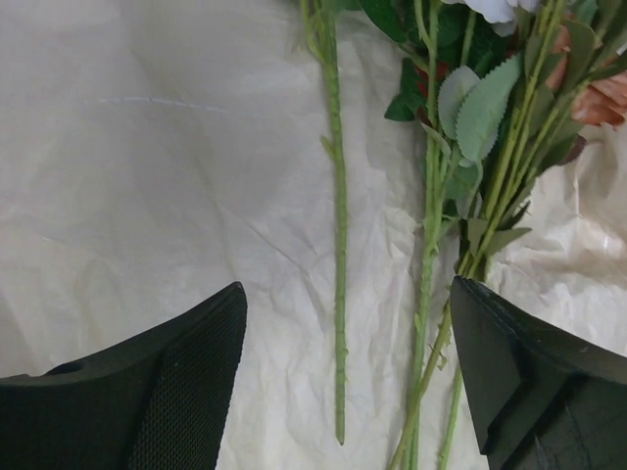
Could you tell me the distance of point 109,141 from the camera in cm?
20.1

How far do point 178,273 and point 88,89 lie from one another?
9.3 cm

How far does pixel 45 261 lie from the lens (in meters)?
0.20

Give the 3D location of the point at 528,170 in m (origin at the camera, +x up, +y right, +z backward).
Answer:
(0.035, 0.117, -0.219)

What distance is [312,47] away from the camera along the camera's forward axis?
0.720 ft

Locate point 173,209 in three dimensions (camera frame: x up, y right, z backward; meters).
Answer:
(0.013, -0.068, -0.214)

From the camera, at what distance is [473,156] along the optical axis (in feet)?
0.69

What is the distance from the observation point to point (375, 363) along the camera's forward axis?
264 millimetres

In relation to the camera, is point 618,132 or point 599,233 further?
point 599,233

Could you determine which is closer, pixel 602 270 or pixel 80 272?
pixel 80 272

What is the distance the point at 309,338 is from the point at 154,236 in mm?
101

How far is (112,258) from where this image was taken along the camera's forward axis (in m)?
0.21

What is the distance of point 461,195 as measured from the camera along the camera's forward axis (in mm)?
225

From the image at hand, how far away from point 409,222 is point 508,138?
0.240 feet

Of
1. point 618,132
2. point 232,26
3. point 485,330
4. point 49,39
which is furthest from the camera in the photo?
point 618,132

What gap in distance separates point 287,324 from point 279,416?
0.186ft

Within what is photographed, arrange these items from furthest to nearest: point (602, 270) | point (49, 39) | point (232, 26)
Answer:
point (602, 270) → point (232, 26) → point (49, 39)

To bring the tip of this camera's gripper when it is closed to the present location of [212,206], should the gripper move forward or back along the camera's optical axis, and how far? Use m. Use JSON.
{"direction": "forward", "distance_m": 0.071}

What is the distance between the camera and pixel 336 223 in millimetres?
241

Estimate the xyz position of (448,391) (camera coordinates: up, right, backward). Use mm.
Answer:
(-108, 93, -284)

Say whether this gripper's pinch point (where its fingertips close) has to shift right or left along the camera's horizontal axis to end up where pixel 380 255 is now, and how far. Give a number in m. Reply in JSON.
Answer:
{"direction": "right", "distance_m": 0.026}

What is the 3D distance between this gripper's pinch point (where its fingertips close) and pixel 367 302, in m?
0.11

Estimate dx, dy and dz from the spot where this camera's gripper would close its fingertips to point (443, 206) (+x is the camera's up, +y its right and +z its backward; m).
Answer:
(0.036, 0.059, -0.084)

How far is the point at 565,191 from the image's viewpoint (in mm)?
290

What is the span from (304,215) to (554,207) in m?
0.19

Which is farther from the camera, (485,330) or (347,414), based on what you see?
(347,414)

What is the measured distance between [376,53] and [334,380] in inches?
7.58
